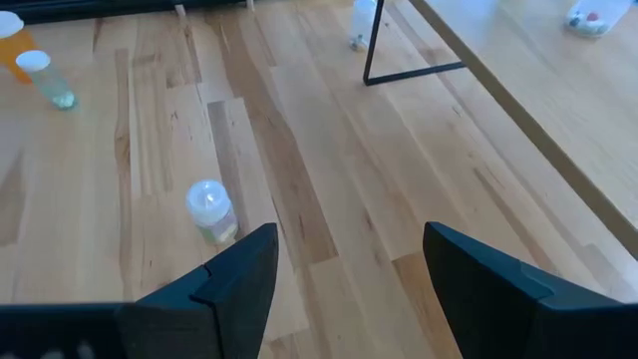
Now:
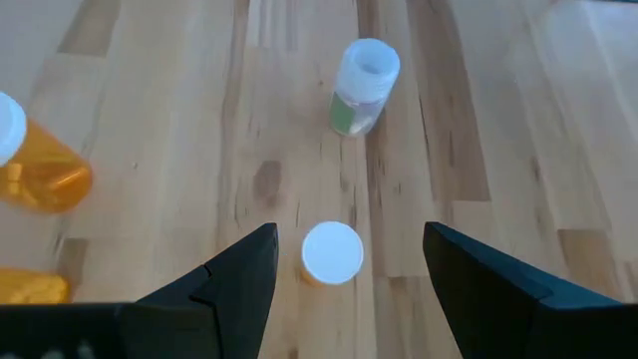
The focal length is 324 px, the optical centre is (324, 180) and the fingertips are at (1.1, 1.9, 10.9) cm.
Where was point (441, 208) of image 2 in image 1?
[301, 274]
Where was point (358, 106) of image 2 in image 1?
[213, 225]
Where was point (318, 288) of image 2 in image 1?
out of view
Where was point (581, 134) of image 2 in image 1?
[397, 184]
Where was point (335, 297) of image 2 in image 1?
out of view
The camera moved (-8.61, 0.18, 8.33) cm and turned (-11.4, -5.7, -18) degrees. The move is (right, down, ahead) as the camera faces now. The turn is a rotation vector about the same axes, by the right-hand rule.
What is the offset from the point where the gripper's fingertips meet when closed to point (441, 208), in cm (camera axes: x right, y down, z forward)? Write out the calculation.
Match in image 1: (301, 274)
Lens distortion: small
Corrected for the turn = (301, 274) rotated by (11.4, 5.7, 18) degrees = (316, 202)
Shift in x = 316 - 441 = -125 px
Pixels from centre = 316 - 324 = -8 px
Depth = (focal length · move right - pixels from centre · move ahead) / shift = (324 · (-8.61) - (-8) · 8.33) / (-125) = (-2789.64 - (-66.64)) / (-125) = -2723 / (-125) = 21.8 cm
Right of the camera = (x - centre x) · depth / focal length = (441 - 324) · 21.8 / 324 = 7.9 cm
Down from the camera = (y - centre y) · depth / focal length = (208 - 180) · 21.8 / 324 = 1.9 cm
From the fingertips = (right, down, depth) - fingertips = (7.9, 1.9, 21.8) - (1.1, 1.9, 10.9) = (6.8, 0.0, 10.9) cm
Is that point where the fingertips would close? no
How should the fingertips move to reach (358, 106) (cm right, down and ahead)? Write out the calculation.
Match in image 1: (213, 225)
Lens distortion: small
Corrected for the turn = (213, 225) rotated by (11.4, 5.7, 18) degrees = (249, 130)
Shift in x = 249 - 358 = -109 px
Pixels from centre = 249 - 324 = -75 px
Depth = (focal length · move right - pixels from centre · move ahead) / shift = (324 · (-8.61) - (-75) · 8.33) / (-109) = (-2789.64 - (-624.75)) / (-109) = -2164.89 / (-109) = 19.9 cm
Right of the camera = (x - centre x) · depth / focal length = (358 - 324) · 19.9 / 324 = 2.1 cm
Down from the camera = (y - centre y) · depth / focal length = (106 - 180) · 19.9 / 324 = -4.5 cm
From the fingertips = (right, down, depth) - fingertips = (2.1, -4.5, 19.9) - (1.1, 1.9, 10.9) = (1.0, -6.4, 9.0) cm
Is that point where the fingertips would close? no
